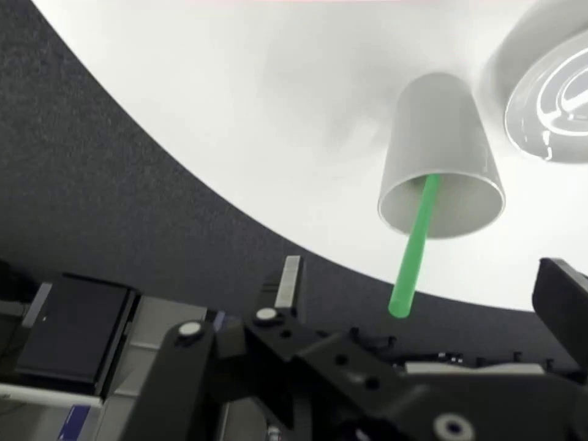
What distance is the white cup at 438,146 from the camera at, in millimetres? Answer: Approximately 277 millimetres.
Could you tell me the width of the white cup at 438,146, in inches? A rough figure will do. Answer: Approximately 3 inches.
